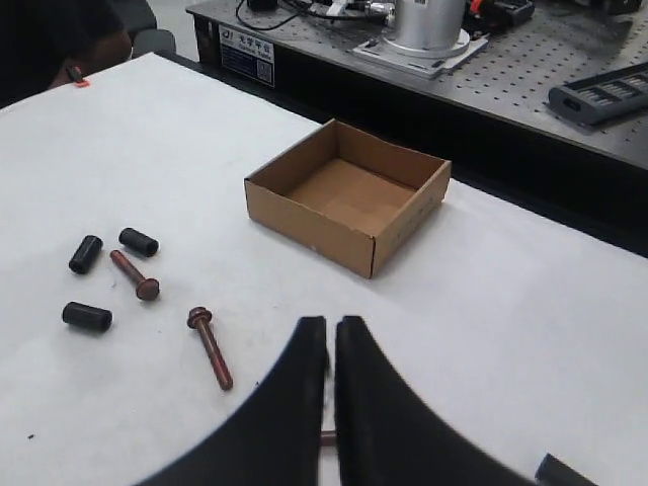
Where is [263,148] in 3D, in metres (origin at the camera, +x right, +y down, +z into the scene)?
(-0.082, -0.090, 0.608)

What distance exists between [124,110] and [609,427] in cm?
63.8

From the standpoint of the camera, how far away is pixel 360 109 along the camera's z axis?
2.243ft

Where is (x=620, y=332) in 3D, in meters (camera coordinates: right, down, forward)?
(0.243, 0.093, 0.419)

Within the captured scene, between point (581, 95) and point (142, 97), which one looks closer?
point (581, 95)

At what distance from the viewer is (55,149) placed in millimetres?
595

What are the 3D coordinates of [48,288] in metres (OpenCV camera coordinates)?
(-0.245, 0.057, 0.435)

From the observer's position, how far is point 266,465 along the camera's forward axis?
0.07m

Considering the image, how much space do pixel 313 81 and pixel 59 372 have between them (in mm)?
497

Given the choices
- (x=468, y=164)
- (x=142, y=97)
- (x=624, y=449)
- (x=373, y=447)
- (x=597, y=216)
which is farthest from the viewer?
(x=142, y=97)

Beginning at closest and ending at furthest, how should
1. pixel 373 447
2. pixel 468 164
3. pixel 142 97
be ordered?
pixel 373 447 → pixel 468 164 → pixel 142 97

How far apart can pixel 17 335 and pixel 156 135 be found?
30.2 centimetres

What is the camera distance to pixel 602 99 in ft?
1.84

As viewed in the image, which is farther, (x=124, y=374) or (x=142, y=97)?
(x=142, y=97)

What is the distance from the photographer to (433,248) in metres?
0.49

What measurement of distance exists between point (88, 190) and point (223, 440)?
531 millimetres

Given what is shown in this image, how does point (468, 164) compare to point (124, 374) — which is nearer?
point (124, 374)

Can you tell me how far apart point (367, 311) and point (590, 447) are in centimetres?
18.6

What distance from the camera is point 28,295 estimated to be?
0.43 meters

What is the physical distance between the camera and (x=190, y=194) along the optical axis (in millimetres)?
537

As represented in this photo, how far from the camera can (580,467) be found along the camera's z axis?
0.33 m

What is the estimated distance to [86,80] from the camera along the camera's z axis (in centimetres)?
72.5

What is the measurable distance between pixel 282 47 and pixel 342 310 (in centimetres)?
45.0
